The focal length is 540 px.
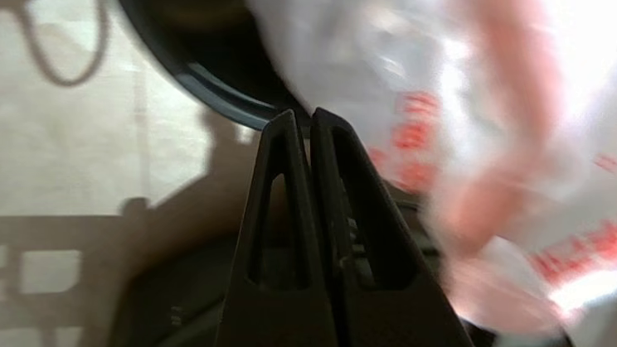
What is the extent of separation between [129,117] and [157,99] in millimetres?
37

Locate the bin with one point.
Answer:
(191, 55)

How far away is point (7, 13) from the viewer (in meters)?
0.479

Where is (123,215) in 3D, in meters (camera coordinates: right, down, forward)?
(-0.233, 0.053, 0.659)

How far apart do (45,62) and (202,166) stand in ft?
0.708

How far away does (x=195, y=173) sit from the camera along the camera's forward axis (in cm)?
65.1

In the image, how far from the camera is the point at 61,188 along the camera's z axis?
0.615 m

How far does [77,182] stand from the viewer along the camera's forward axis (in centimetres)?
61.6

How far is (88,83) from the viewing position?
547mm

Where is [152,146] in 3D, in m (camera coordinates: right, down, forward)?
(-0.184, -0.031, 0.617)

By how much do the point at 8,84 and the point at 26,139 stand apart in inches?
2.76

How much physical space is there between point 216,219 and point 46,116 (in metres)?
0.251

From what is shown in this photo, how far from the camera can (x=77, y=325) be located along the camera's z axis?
74.6 cm

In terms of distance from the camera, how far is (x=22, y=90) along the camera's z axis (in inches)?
20.77

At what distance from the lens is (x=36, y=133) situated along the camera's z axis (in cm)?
56.4
